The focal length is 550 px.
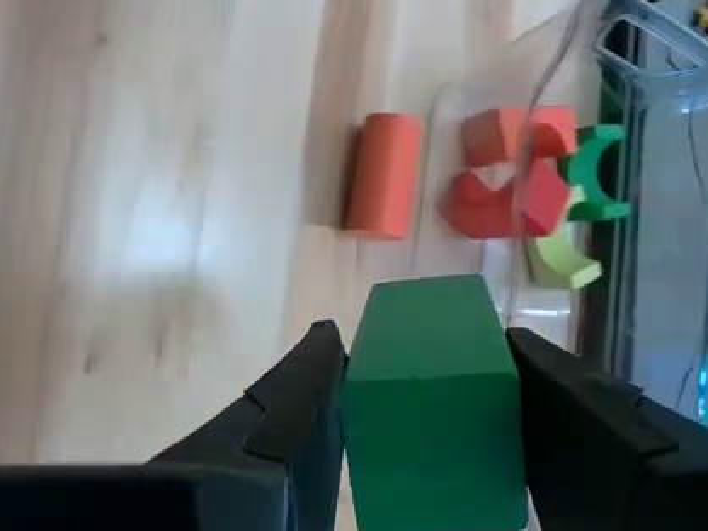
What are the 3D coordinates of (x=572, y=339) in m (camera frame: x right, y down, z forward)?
(0.152, 0.051, 0.380)

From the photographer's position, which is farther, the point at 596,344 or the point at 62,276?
the point at 596,344

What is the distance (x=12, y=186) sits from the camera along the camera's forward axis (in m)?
0.21

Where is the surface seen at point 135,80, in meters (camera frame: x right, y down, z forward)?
(-0.093, -0.079, 0.237)

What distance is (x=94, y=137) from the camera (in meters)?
0.23

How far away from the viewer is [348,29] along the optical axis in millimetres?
290

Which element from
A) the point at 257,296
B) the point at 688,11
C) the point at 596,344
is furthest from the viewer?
the point at 688,11

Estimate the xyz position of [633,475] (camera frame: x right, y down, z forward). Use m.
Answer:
(0.033, 0.024, 0.063)

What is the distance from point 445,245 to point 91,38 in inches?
8.03

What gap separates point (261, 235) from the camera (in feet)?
0.87

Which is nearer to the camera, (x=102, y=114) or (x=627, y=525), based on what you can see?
(x=627, y=525)

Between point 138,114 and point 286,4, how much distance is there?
94 mm

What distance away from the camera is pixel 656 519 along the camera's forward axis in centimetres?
6.0

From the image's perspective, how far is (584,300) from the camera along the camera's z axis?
15.10 inches

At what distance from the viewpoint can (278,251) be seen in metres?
0.27

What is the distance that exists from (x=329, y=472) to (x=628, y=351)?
1.185ft

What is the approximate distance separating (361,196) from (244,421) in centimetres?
21.3

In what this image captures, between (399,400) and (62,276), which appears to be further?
(62,276)

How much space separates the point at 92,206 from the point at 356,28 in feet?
0.53

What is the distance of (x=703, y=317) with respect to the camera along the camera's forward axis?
197.2cm

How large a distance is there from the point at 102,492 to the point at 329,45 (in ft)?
0.92

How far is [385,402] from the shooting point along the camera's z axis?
9.2cm

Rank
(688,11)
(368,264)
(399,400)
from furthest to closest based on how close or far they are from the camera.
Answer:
(688,11)
(368,264)
(399,400)
